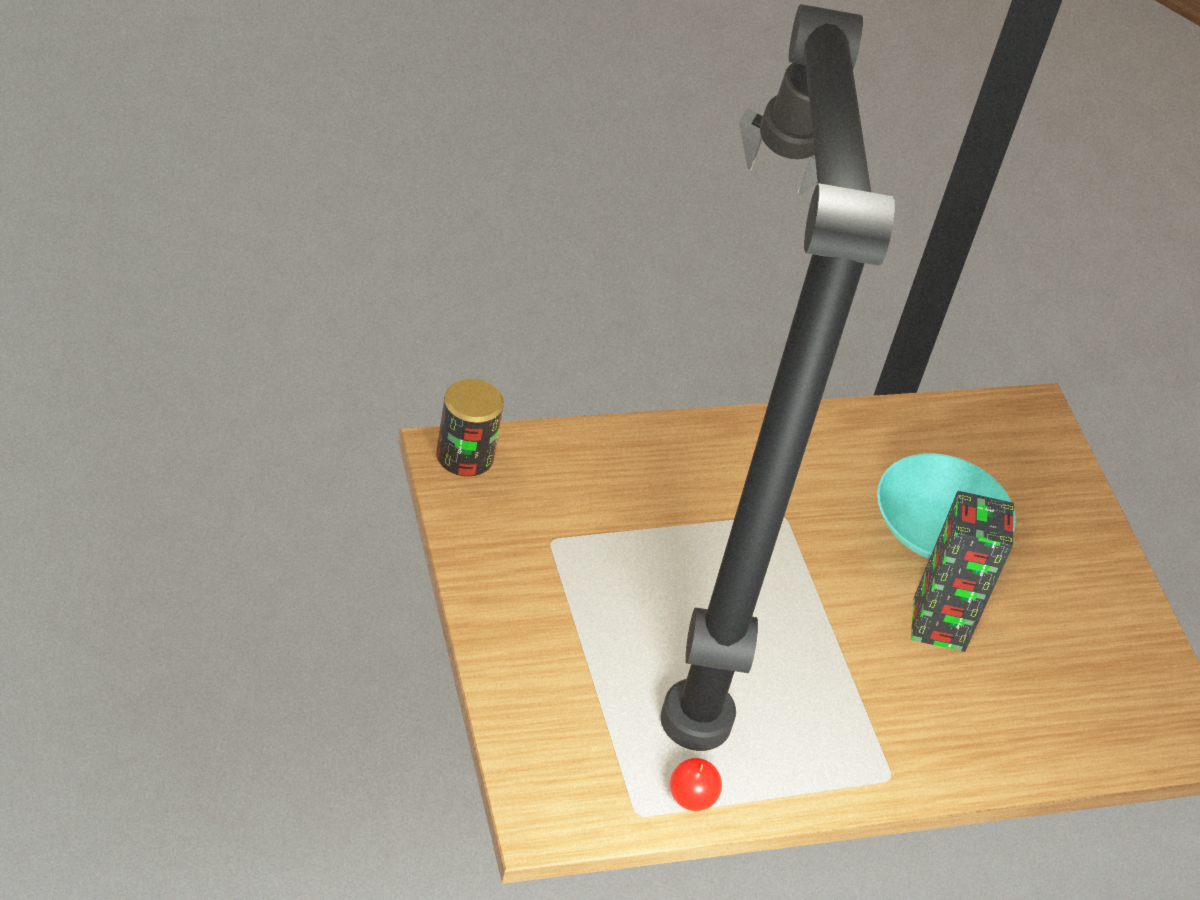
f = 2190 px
(1) Wider than 0.1 meters? I mean the can located at (469, 427). (Y/N)
Solution: N.
(2) Is the box located at (962, 570)'s width bigger than 0.2 meters? (Y/N)
Solution: N.
